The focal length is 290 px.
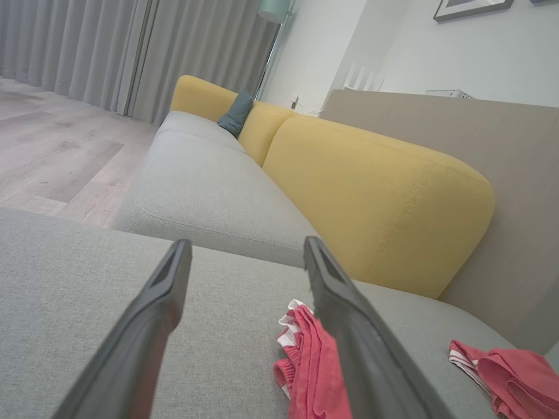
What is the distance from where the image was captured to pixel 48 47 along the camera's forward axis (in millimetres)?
2754

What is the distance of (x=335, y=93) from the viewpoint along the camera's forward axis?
1856 mm

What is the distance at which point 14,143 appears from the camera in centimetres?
136.6

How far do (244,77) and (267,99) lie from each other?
0.634 meters

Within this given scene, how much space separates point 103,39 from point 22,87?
3.210 feet

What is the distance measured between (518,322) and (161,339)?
35.74 inches

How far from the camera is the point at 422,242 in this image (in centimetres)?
74.2

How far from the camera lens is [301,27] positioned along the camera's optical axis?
271.4 cm

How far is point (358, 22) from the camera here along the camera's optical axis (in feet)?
5.893

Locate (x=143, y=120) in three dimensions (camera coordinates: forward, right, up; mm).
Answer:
(3334, -1649, 1093)

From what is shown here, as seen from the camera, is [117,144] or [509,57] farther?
[117,144]

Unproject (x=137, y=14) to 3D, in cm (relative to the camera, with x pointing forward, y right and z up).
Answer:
(292.2, -151.0, 209.6)

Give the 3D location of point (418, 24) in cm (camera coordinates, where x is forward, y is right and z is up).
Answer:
(173.0, 78.9, 105.7)

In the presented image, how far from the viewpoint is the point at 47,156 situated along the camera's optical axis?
1383mm

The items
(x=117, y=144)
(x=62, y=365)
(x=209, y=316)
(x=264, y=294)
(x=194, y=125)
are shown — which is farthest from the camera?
(x=117, y=144)

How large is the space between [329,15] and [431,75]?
3.589ft

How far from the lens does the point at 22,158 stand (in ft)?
4.114

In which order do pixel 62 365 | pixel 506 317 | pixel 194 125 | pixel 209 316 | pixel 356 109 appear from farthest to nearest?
1. pixel 194 125
2. pixel 356 109
3. pixel 506 317
4. pixel 209 316
5. pixel 62 365

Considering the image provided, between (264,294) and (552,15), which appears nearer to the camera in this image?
(264,294)

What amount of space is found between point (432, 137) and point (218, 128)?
1.575 m

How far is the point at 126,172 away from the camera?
1.620 m

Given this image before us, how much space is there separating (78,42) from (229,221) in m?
3.502

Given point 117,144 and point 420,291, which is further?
point 117,144
